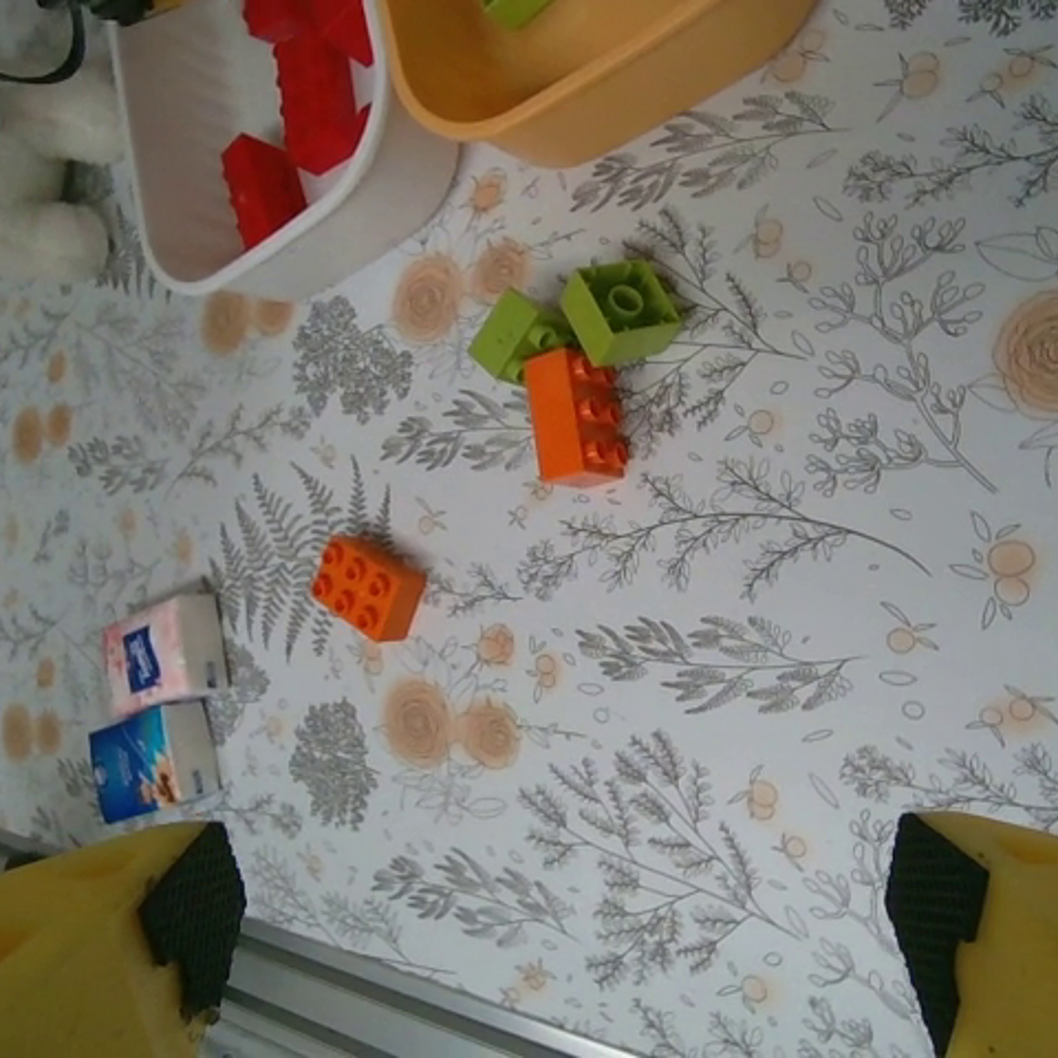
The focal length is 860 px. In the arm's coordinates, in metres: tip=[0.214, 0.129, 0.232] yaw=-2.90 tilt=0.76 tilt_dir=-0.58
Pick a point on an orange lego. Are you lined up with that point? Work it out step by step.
Orange lego: at (576, 413)
Spot straight below the gripper: (929, 683)
Gap right in the picture ≈ -0.111 m
Gap up in the picture ≈ 0.097 m
Picture right, in the arm's axes = (cos(yaw), sin(yaw)) = (cos(-2.90), sin(-2.90)) = (-0.971, -0.239)
Picture up, in the arm's axes = (-sin(yaw), cos(yaw)) = (0.239, -0.971)
Move = gap right × picture right + gap up × picture up = -0.111 × (-0.971, -0.239) + 0.097 × (0.239, -0.971) = (0.131, -0.068) m
New position = tip + move = (0.214, 0.129) + (0.131, -0.068) = (0.345, 0.061) m
Length of the move = √(0.131² + (-0.068)²) = 0.148 m
Lined up (within 0.02 m)? 0.148 ≥ 0.02, so no
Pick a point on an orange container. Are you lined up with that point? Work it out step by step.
Orange container: at (571, 87)
Spot straight below the gripper: (929, 683)
Gap right in the picture ≈ -0.088 m
Gap up in the picture ≈ 0.199 m
Picture right, in the arm's axes = (cos(yaw), sin(yaw)) = (cos(-2.90), sin(-2.90)) = (-0.971, -0.239)
Picture up, in the arm's axes = (-sin(yaw), cos(yaw)) = (0.239, -0.971)
Move = gap right × picture right + gap up × picture up = -0.088 × (-0.971, -0.239) + 0.199 × (0.239, -0.971) = (0.133, -0.172) m
New position = tip + move = (0.214, 0.129) + (0.133, -0.172) = (0.347, -0.043) m
Length of the move = √(0.133² + (-0.172)²) = 0.217 m
Lined up (within 0.02 m)? 0.217 ≥ 0.02, so no
